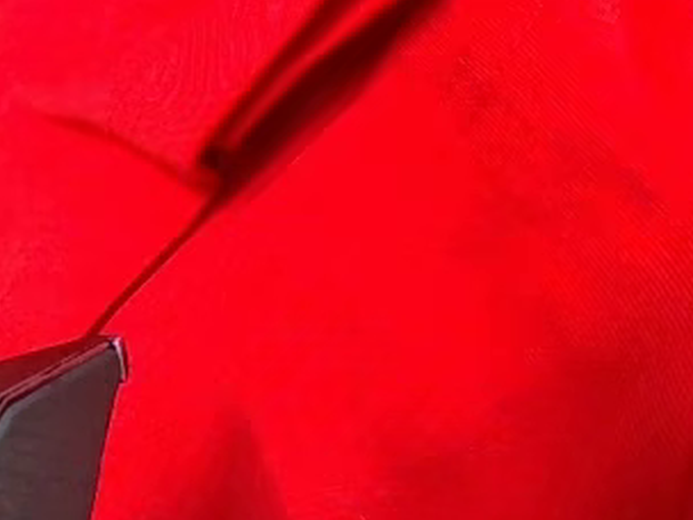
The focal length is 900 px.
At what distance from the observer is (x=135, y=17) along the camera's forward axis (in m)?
0.134

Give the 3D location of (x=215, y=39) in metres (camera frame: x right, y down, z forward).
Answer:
(-0.017, -0.029, 0.119)

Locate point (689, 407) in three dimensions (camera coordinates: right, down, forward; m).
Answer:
(0.035, 0.015, 0.090)

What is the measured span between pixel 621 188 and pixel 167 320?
6.4 cm

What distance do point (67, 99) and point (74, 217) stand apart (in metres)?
0.018

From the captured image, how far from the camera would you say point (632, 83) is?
9.9 centimetres

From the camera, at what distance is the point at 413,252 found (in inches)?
4.42

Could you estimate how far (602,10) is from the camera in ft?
0.334

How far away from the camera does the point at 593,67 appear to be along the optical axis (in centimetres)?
10.1

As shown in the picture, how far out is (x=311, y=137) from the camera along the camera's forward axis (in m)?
0.126

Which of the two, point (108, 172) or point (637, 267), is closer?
point (637, 267)

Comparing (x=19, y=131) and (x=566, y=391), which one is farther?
(x=19, y=131)

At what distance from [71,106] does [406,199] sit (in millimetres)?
56

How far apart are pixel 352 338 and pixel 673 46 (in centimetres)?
5.1

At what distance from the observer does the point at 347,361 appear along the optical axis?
112 mm

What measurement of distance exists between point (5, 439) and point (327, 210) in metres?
0.058

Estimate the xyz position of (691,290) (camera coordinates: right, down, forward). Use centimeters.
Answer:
(3.6, 0.3, 9.0)

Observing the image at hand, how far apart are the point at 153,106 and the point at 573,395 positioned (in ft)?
0.224

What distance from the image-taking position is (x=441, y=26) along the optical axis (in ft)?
0.377

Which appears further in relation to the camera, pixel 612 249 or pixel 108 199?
pixel 108 199

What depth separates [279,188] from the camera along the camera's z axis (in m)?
0.126
